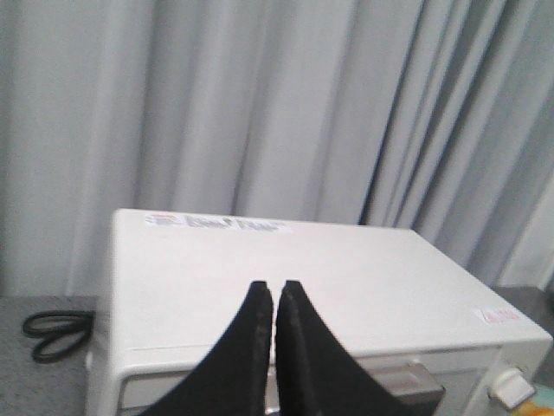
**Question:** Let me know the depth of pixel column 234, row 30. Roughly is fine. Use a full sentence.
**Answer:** The range from the camera to pixel column 234, row 30 is 53 cm.

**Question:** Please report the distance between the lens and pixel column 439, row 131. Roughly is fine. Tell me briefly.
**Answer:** Pixel column 439, row 131 sits 71 cm from the camera.

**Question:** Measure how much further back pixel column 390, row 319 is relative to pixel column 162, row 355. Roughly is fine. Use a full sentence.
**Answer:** Relative to pixel column 162, row 355, pixel column 390, row 319 is further back by 9 cm.

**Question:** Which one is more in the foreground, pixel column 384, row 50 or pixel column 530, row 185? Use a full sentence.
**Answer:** Of the two, pixel column 384, row 50 and pixel column 530, row 185, the one nearest the camera is pixel column 384, row 50.

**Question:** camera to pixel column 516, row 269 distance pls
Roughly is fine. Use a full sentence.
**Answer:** From where the picture was taken, pixel column 516, row 269 is about 92 cm away.

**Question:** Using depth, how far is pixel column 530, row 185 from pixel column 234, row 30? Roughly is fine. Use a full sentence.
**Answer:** The estimated distance from pixel column 234, row 30 to pixel column 530, row 185 is 66 cm.

